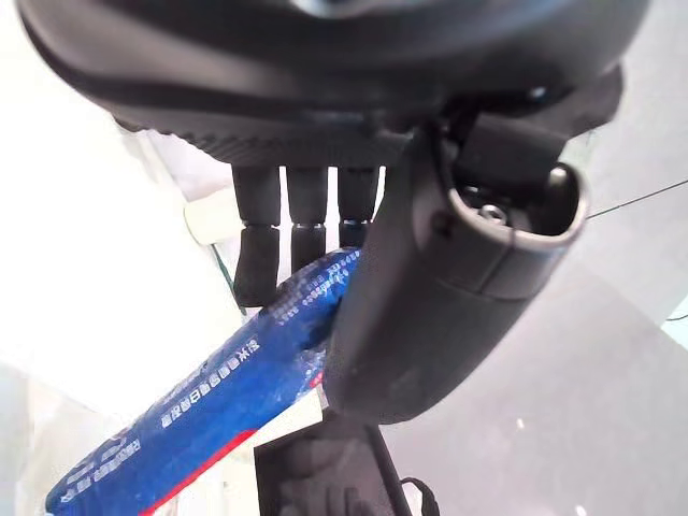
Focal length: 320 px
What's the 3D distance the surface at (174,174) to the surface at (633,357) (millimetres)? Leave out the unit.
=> 1276
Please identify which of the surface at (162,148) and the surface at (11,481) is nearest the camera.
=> surface at (11,481)
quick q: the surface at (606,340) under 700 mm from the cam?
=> No
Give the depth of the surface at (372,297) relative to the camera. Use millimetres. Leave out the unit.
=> 65
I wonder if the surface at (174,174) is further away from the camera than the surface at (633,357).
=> No
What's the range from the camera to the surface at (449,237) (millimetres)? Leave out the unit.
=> 49
